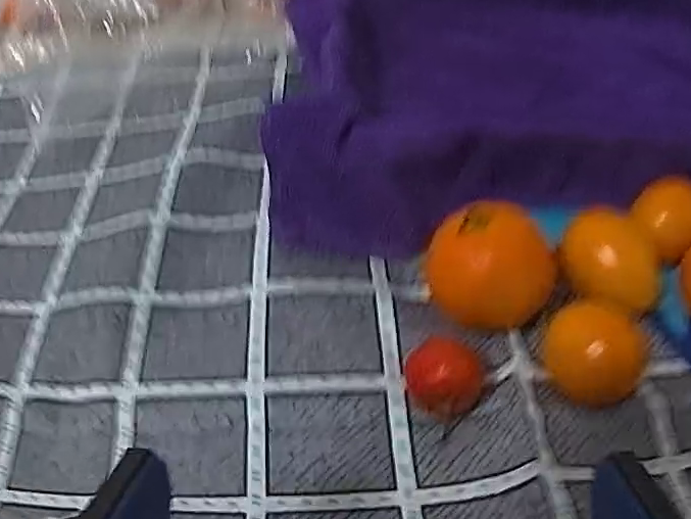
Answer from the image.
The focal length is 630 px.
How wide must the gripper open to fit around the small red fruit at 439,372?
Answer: 2.4 centimeters.
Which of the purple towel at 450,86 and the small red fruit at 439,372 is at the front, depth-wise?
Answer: The small red fruit.
